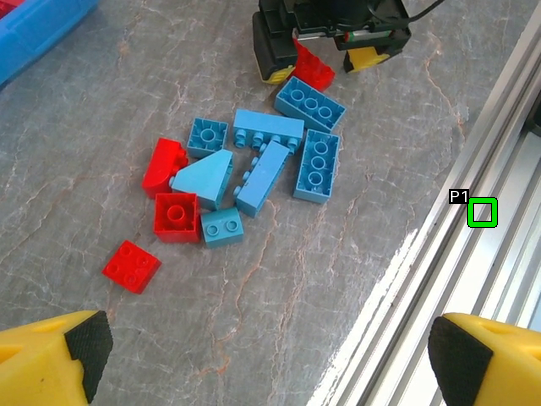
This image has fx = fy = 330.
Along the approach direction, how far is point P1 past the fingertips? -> 22.9 centimeters
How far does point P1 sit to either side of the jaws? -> 21.3 centimeters right
